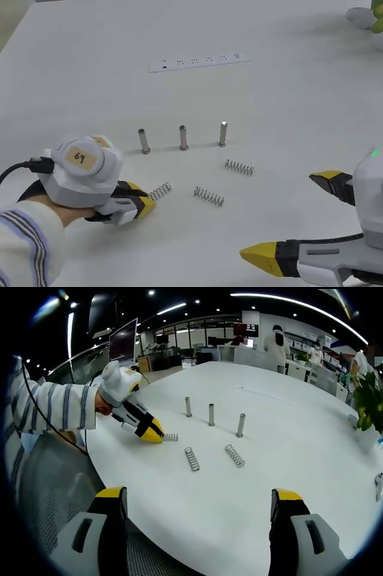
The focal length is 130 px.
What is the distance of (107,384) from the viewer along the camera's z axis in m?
0.173

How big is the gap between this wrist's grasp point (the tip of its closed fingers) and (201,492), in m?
0.074

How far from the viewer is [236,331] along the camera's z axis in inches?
93.06

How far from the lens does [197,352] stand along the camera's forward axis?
430.3 centimetres

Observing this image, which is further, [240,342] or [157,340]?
[157,340]

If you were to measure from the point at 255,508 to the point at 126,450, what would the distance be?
0.982 ft

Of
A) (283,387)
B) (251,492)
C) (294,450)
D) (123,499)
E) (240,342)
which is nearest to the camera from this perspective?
(123,499)

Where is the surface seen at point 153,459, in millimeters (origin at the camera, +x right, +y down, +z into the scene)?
(-88, 51, 251)

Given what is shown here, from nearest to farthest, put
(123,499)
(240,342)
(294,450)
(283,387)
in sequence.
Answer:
1. (123,499)
2. (294,450)
3. (283,387)
4. (240,342)

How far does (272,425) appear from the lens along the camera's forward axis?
306 mm

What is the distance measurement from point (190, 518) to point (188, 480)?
68mm

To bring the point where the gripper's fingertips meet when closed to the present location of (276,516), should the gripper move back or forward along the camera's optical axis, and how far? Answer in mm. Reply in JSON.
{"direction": "back", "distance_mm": 80}

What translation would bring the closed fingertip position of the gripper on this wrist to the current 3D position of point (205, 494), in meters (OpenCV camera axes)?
(0.012, 0.034, 0.064)

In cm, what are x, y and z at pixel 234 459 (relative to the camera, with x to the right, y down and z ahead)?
(7.2, 4.7, 23.2)

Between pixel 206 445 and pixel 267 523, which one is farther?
pixel 206 445

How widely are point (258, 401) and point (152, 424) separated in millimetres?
367

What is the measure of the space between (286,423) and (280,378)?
60.4 cm

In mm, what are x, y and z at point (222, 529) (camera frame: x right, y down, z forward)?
(37, 136, 143)

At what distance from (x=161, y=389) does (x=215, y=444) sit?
433 millimetres

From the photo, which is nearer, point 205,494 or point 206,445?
point 205,494

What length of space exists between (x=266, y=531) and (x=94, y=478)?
0.371 metres

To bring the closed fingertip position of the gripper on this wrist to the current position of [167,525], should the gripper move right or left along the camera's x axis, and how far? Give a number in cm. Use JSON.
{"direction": "left", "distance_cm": 4.7}

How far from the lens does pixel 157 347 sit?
4120mm

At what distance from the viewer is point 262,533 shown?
125mm

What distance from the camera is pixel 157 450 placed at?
270 millimetres

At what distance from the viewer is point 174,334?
14.067ft

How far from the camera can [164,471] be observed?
0.228 meters
